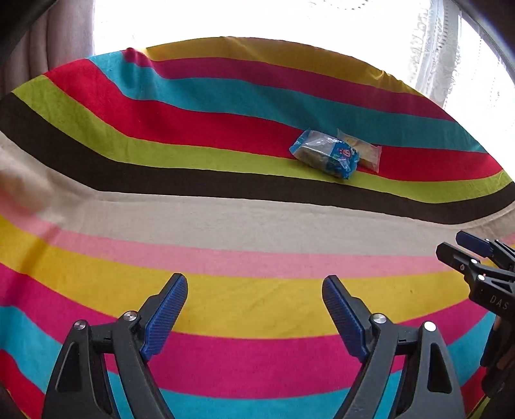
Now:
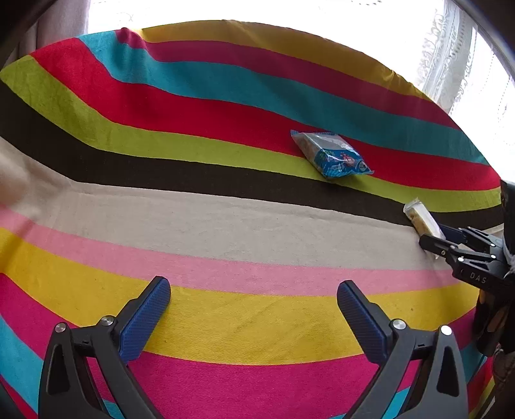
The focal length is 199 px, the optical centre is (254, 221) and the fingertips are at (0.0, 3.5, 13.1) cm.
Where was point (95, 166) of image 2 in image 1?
[116, 177]
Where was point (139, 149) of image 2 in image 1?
[156, 160]
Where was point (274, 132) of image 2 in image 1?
[277, 140]
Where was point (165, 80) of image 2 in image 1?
[174, 96]
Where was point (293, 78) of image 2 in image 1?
[290, 87]
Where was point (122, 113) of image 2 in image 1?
[136, 128]
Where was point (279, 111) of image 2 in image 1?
[281, 120]
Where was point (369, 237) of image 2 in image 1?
[367, 227]
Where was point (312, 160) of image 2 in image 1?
[312, 162]
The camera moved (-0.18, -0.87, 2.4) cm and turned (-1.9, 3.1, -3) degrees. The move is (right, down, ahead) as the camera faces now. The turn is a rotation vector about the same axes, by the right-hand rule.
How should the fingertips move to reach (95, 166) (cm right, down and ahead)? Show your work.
Match in image 1: (116, 177)
Lens distortion: too large to triangulate
Depth ≈ 15.7 cm
Right of the camera ≈ -17.0 cm
Down from the camera ≈ -5.9 cm
Offset = (right, down, depth) - fingertips = (-17.0, -5.9, 15.7) - (0.0, 3.5, 13.1) = (-17.0, -9.4, 2.6) cm
Would the fingertips close on that exact spot? no
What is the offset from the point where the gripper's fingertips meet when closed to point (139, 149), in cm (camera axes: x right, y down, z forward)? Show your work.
Match in image 1: (156, 160)
Lens distortion: too large to triangulate
Depth ≈ 18.3 cm
Right of the camera ≈ -12.6 cm
Down from the camera ≈ -8.0 cm
Offset = (right, down, depth) - fingertips = (-12.6, -8.0, 18.3) - (0.0, 3.5, 13.1) = (-12.6, -11.5, 5.2) cm
Would the fingertips close on that exact spot? no
